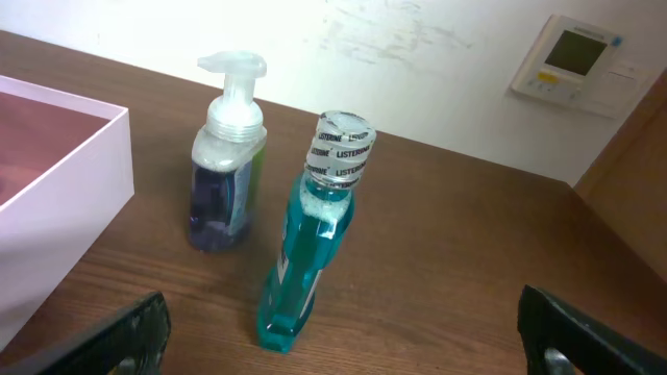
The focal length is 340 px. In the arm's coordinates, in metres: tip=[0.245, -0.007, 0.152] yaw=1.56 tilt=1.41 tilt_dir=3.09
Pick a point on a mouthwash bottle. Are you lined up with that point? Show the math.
Mouthwash bottle: pixel (317, 240)
Going straight down, the gripper lands: below the picture
Error right in the picture ≈ 0.004 m
Error up in the picture ≈ 0.073 m
Picture right, in the arm's axes = (cos(yaw), sin(yaw)) = (cos(1.56), sin(1.56)) = (0.011, 1.000)
Picture up, in the arm's axes = (-sin(yaw), cos(yaw)) = (-1.000, 0.011)
Move = error right × picture right + error up × picture up = 0.004 × (0.011, 1.000) + 0.073 × (-1.000, 0.011) = (-0.073, 0.005) m
Goal = tip + move = (0.245, -0.007) + (-0.073, 0.005) = (0.172, -0.002) m
Length of the move = √((-0.073)² + 0.005²) = 0.073 m
Lined up (within 0.02 m)? 0.073 ≥ 0.02, so no
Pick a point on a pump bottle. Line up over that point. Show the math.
Pump bottle: pixel (226, 156)
Going straight down, the gripper lands: below the picture
Error right in the picture ≈ -0.064 m
Error up in the picture ≈ 0.160 m
Picture right, in the arm's axes = (cos(yaw), sin(yaw)) = (cos(1.56), sin(1.56)) = (0.011, 1.000)
Picture up, in the arm's axes = (-sin(yaw), cos(yaw)) = (-1.000, 0.011)
Move = error right × picture right + error up × picture up = -0.064 × (0.011, 1.000) + 0.160 × (-1.000, 0.011) = (-0.161, -0.062) m
Goal = tip + move = (0.245, -0.007) + (-0.161, -0.062) = (0.084, -0.069) m
Length of the move = √((-0.161)² + (-0.062)²) = 0.173 m
Lined up already (within 0.02 m)? 0.173 ≥ 0.02, so no
